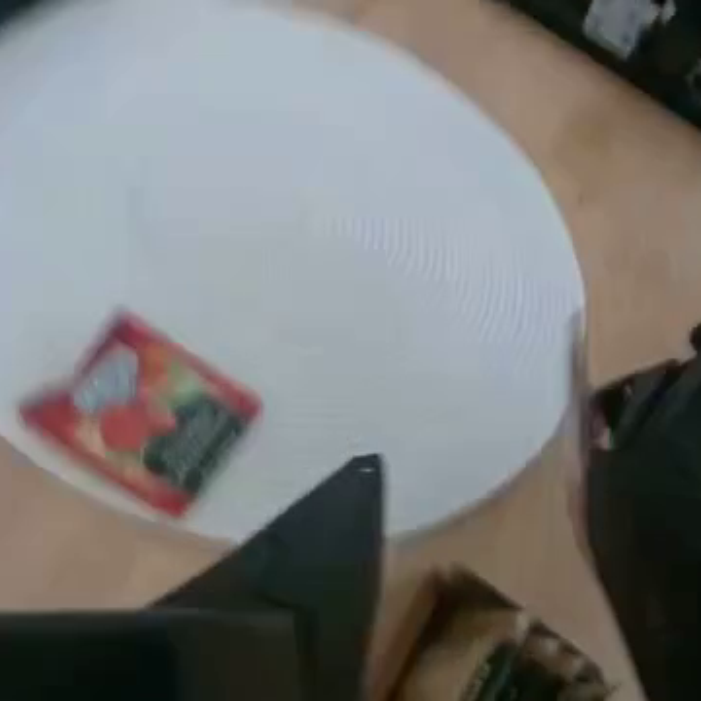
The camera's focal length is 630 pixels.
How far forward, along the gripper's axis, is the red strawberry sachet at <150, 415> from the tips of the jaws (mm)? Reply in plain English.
154 mm forward.
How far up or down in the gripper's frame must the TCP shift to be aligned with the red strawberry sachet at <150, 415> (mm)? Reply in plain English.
Move the gripper 63 mm down.
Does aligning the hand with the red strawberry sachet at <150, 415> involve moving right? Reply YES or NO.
NO
